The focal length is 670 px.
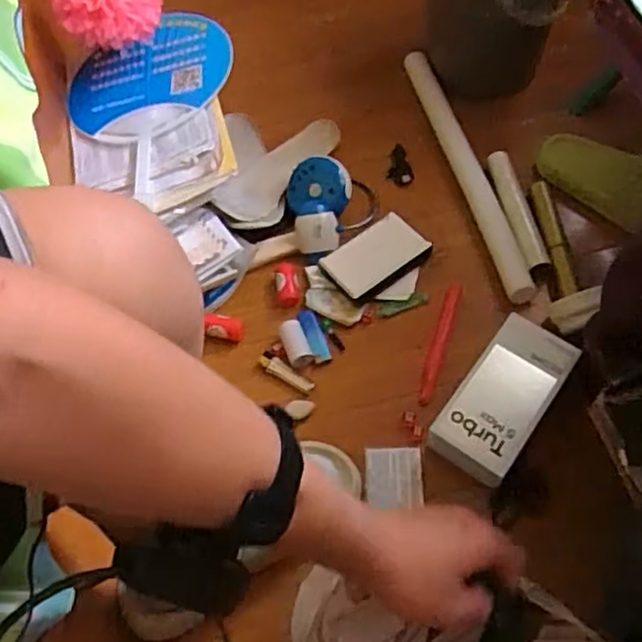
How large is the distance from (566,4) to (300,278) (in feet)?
1.737

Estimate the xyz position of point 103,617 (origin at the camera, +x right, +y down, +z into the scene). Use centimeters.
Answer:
(-22.5, 30.6, 72.1)

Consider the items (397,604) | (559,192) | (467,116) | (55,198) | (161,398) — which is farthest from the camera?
(467,116)

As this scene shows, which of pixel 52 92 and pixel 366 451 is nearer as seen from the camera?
pixel 366 451

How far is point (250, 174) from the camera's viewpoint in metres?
1.048

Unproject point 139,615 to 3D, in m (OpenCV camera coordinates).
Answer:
(-0.189, 0.306, 0.722)

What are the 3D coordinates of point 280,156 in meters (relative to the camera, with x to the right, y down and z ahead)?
(-0.064, -0.261, 1.050)

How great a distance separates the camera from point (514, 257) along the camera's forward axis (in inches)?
35.23

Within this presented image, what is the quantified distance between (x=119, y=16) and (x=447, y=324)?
0.630 metres

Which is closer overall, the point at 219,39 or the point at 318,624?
the point at 318,624

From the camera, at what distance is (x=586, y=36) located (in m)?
0.927

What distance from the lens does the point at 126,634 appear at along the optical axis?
723 millimetres

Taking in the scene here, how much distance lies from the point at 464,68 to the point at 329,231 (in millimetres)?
369

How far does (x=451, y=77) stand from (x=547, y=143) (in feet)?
0.642

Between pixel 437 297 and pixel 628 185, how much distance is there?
1.012 feet

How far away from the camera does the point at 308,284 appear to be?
92.8 centimetres

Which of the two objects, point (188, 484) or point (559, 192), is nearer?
point (188, 484)

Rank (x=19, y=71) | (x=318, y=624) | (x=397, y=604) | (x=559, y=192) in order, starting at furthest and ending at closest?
(x=559, y=192), (x=19, y=71), (x=318, y=624), (x=397, y=604)

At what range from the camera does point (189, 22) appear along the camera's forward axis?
1025 mm

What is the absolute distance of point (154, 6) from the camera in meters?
0.945

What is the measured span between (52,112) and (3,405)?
35.81 inches

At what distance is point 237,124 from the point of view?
1091mm

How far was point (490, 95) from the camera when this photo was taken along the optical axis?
41.39 inches
